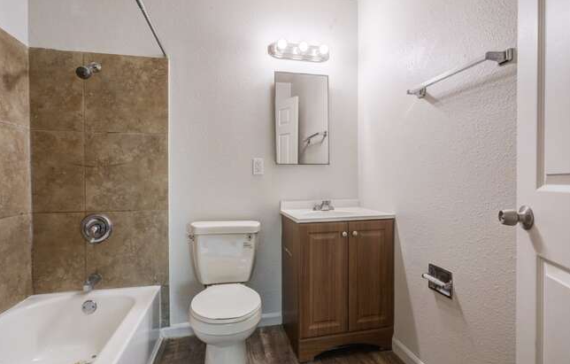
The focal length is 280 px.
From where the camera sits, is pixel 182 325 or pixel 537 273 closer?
pixel 537 273

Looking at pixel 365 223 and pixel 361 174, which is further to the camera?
pixel 361 174

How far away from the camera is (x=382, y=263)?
5.60ft

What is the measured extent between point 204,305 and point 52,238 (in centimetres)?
108

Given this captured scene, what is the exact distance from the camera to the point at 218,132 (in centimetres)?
195

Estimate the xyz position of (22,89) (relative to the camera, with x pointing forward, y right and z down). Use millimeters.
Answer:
(1572, -1498, -526)

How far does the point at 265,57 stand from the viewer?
2012 mm

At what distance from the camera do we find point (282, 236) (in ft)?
6.63

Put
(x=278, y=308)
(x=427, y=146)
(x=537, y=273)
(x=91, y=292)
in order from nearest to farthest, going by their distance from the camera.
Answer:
(x=537, y=273) < (x=427, y=146) < (x=91, y=292) < (x=278, y=308)

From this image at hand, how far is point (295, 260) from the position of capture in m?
1.67

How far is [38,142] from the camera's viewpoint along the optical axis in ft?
5.39

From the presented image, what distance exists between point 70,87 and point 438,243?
2267 millimetres

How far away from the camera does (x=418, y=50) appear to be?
1.50 m

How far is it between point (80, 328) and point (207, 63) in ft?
6.02

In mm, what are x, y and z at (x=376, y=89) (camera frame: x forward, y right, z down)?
(1926, 640, -642)

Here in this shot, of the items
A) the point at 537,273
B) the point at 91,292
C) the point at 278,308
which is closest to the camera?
the point at 537,273

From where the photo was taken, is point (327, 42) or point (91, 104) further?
point (327, 42)

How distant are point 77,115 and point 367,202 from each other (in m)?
2.01

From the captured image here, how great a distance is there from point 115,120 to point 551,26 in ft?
6.64

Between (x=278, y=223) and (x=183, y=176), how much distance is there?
75cm

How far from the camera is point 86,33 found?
1729 millimetres

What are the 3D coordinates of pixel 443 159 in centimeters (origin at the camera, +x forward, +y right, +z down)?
(133, 77, -11)

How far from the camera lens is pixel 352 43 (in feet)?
7.14
